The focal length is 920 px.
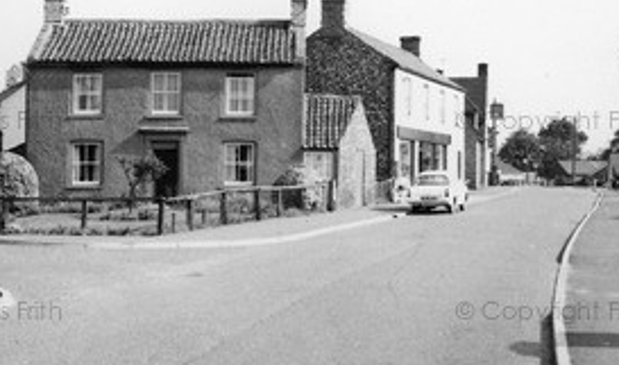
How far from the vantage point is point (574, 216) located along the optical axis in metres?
31.0

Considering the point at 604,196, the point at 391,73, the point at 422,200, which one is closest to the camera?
the point at 422,200

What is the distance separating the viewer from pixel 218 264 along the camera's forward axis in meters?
16.1

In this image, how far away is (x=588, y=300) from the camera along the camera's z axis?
12.4 m

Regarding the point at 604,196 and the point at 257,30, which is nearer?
the point at 257,30

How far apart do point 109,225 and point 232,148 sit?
954 cm

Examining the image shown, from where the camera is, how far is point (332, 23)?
41274mm

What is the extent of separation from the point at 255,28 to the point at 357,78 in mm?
9100

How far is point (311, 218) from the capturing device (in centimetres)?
2639

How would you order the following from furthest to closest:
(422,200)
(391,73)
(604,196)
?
(604,196) > (391,73) > (422,200)

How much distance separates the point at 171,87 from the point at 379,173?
40.4 feet

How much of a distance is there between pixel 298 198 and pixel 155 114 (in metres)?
5.95

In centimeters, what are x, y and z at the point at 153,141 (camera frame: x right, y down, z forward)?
(-544, -143, 3169)

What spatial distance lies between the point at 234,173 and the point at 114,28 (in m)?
7.02

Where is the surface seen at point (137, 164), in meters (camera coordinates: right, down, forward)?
(-5.41, -0.59, 28.67)

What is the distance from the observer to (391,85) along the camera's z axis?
134 ft

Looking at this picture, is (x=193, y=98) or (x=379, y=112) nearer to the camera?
(x=193, y=98)

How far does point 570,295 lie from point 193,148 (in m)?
20.5

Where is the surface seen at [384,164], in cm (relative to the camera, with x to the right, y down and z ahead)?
(333, -84, 4093)

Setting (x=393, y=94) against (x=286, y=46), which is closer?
(x=286, y=46)

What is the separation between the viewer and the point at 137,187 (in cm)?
3069

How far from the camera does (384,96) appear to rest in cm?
4076

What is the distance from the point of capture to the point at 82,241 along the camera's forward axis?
772 inches
